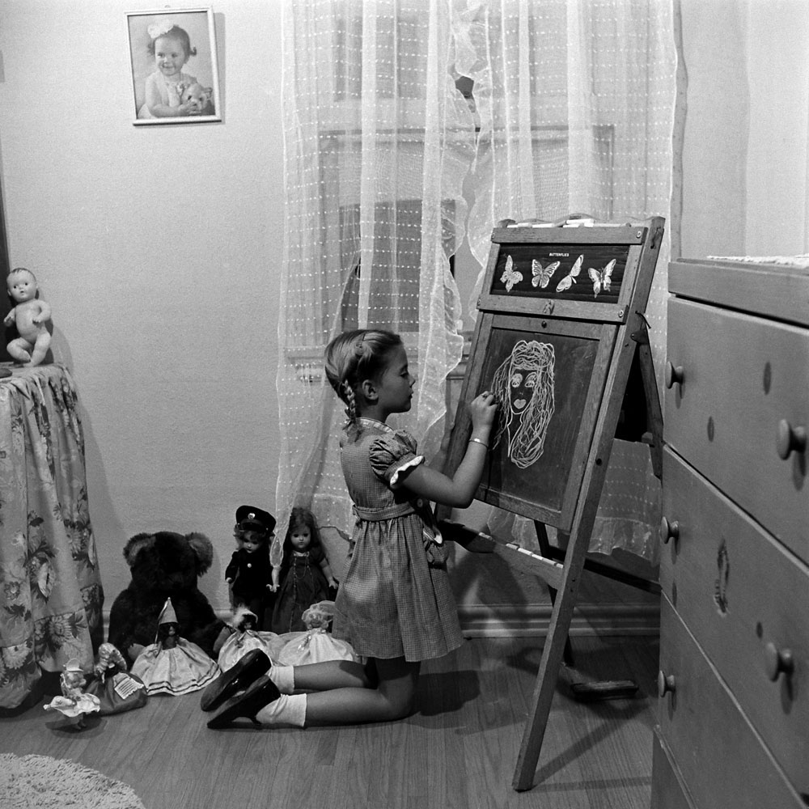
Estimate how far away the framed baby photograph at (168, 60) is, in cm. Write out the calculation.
Edge pixels: (174, 10), (174, 123)
Actual size: about 28.1 cm
Size in pixels = 123 - 10 = 113 px
Focal length: about 950 px
Distance = focal length * actual size / size in pixels = 950 * 28.1 / 113 = 236.2 cm
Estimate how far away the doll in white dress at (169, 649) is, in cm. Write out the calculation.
Edge pixels: (165, 602), (217, 675)
Actual size: about 22.4 cm
Size in pixels = sqrt((217 - 165)^2 + (675 - 602)^2) = 90 px
Distance = focal length * actual size / size in pixels = 950 * 22.4 / 90 = 236.4 cm
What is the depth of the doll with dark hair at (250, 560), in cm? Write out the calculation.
Edge pixels: (263, 510), (259, 629)
Actual size: about 31.5 cm
Size in pixels = sqrt((263 - 259)^2 + (629 - 510)^2) = 119 px
Distance = focal length * actual size / size in pixels = 950 * 31.5 / 119 = 251.5 cm
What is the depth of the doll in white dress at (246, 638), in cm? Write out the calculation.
Edge pixels: (223, 643), (284, 643)
Actual size: about 15.4 cm
Size in pixels = 284 - 223 = 61 px
Distance = focal length * actual size / size in pixels = 950 * 15.4 / 61 = 239.8 cm
